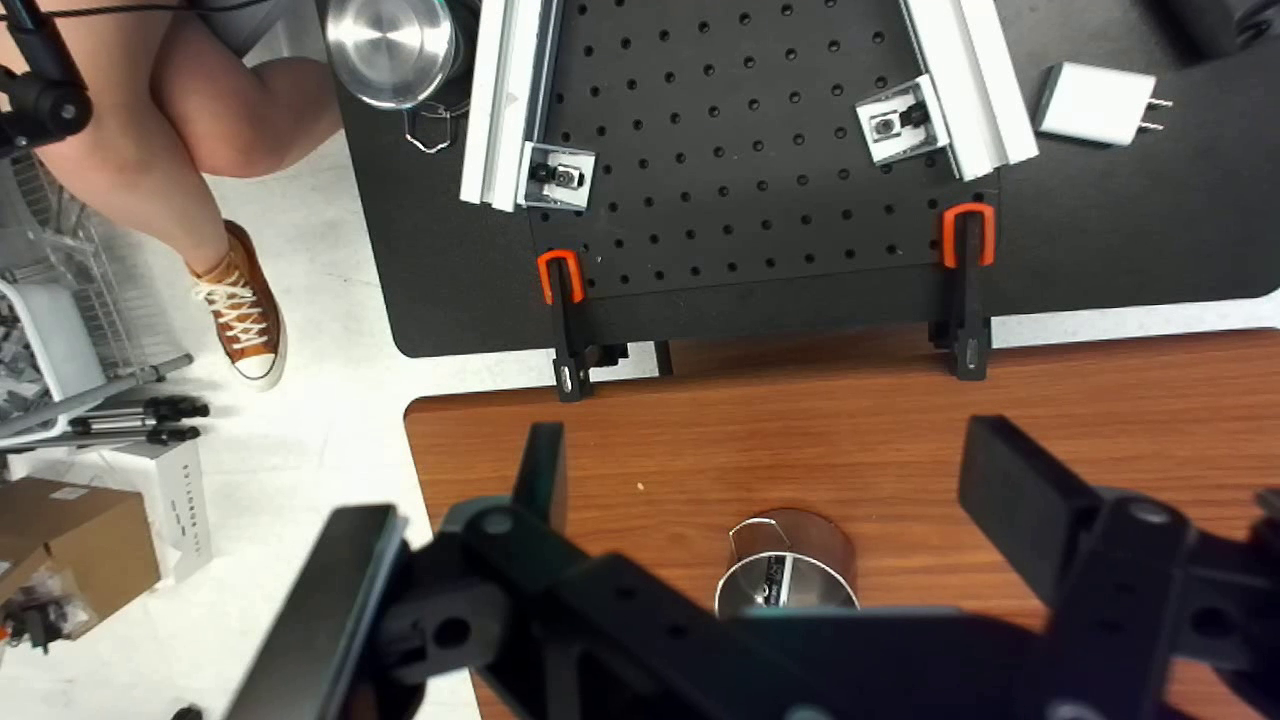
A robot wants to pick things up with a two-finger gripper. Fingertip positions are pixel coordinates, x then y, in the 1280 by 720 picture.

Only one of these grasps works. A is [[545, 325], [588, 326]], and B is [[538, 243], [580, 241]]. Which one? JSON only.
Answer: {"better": "A", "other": "slips"}

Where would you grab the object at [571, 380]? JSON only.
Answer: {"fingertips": [[546, 328], [587, 328]]}

